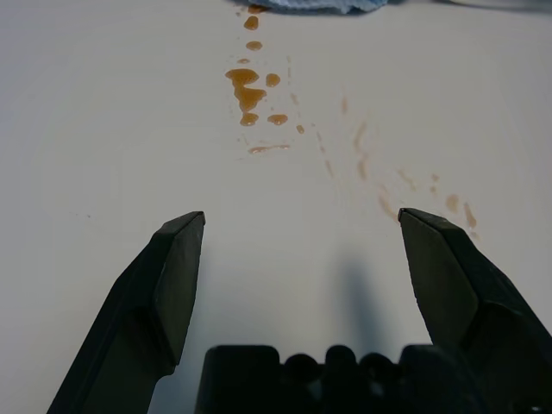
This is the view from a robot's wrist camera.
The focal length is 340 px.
In this picture, how far from the camera is pixel 34,287?
A) 115 millimeters
B) 170 millimeters
C) 250 millimeters
D) 78 millimeters
=> B
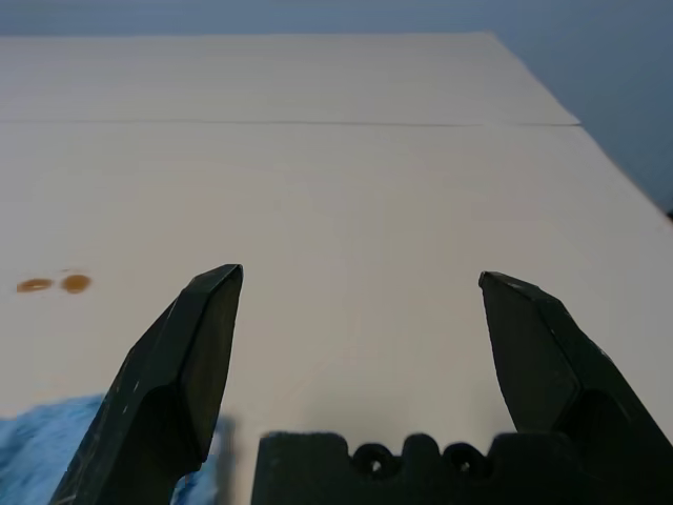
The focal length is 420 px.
In this picture, how far from the camera is pixel 584,376?
A) 37 millimeters
B) 76 millimeters
=> B
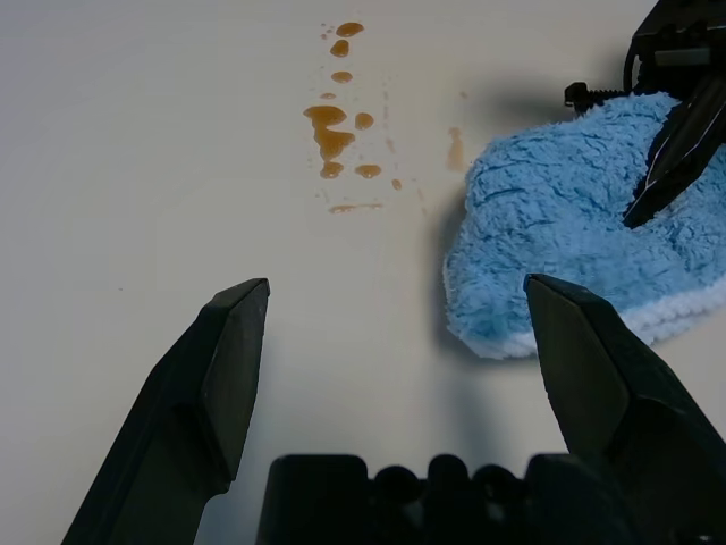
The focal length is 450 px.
In this picture, how far from the camera is pixel 676,316?
A) 175 millimeters
B) 110 millimeters
=> A
